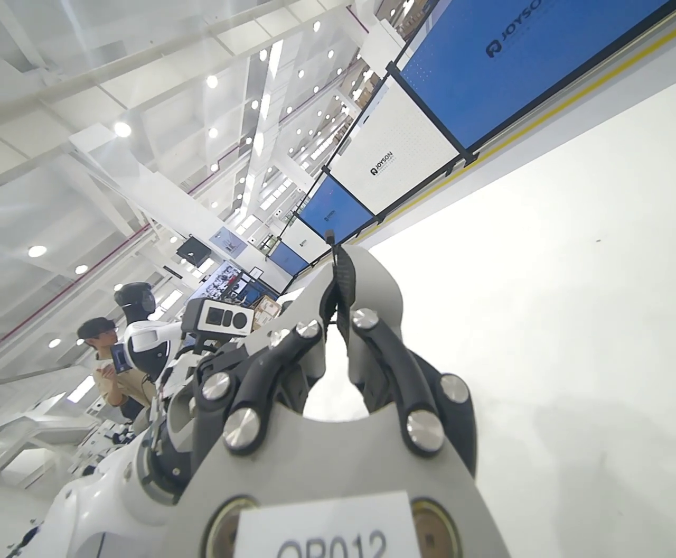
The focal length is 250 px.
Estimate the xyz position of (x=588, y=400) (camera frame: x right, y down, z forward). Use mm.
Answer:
(162, 89, 157)

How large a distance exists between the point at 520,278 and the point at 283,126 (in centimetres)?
789.1

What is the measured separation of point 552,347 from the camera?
0.194 metres

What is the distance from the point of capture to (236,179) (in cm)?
699.7

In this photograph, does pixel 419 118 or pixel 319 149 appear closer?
pixel 419 118

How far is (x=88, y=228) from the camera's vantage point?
512.5 cm

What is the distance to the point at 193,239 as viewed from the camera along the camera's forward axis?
528.0 cm

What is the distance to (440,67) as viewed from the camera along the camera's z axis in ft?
5.941

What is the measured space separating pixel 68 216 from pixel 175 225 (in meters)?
2.014

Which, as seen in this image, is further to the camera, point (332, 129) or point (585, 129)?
point (332, 129)

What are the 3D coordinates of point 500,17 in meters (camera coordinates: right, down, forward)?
(0.989, -1.565, 1.492)

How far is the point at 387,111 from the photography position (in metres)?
2.228

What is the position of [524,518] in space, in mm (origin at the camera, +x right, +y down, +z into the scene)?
(110, 154, 143)

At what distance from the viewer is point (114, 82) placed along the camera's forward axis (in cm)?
413.6

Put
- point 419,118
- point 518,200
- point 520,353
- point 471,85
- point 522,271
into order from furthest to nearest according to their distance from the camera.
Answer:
point 419,118, point 471,85, point 518,200, point 522,271, point 520,353

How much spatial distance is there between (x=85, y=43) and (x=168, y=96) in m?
1.182

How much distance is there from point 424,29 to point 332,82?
6594 millimetres

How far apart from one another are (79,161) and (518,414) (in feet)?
20.745

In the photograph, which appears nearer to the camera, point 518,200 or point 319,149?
point 518,200

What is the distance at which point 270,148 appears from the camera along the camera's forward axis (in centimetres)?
682.8

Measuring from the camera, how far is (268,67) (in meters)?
6.060

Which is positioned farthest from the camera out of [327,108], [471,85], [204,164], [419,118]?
[327,108]

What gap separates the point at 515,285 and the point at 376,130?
257.9 cm
